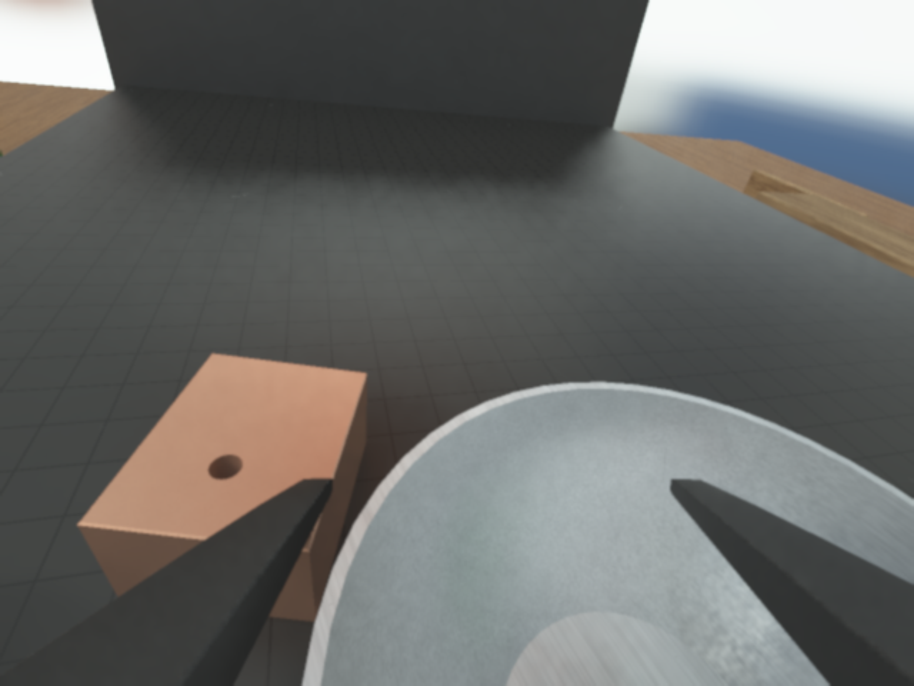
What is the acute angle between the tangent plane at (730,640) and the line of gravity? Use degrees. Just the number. 49
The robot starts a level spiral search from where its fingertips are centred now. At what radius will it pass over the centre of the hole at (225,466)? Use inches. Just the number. 2.9
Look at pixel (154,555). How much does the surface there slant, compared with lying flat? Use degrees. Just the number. 90
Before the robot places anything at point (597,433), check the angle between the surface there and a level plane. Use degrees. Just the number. 68
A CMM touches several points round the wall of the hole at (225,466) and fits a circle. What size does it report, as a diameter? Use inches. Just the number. 0.3
